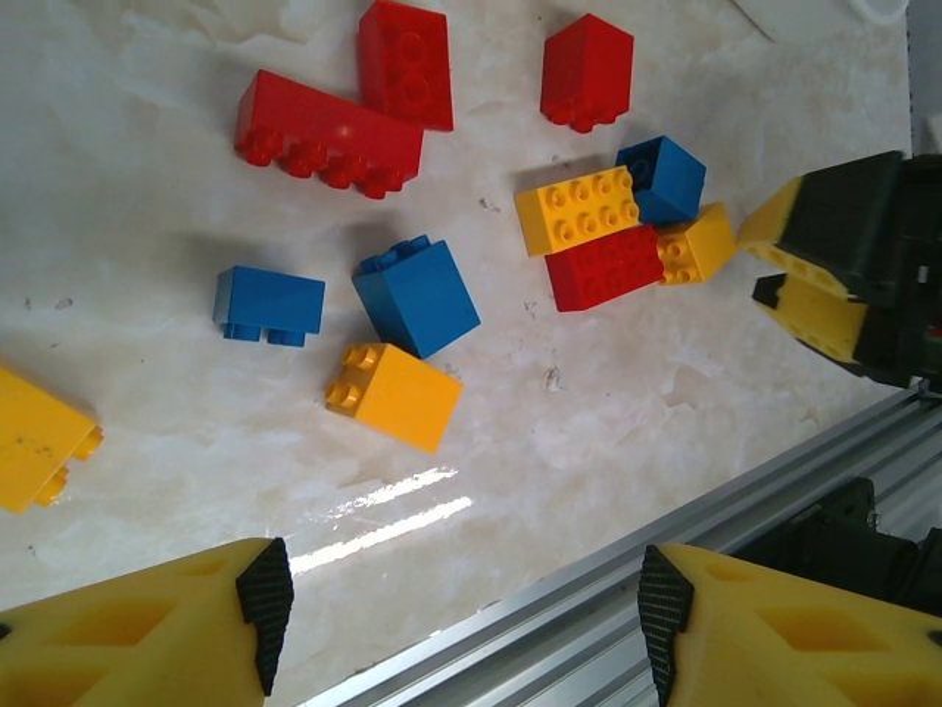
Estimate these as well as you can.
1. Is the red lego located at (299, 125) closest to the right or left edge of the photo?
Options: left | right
left
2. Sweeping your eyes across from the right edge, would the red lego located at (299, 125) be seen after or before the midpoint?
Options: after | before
after
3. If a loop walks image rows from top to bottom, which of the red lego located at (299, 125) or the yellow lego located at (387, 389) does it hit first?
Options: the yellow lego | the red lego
the red lego
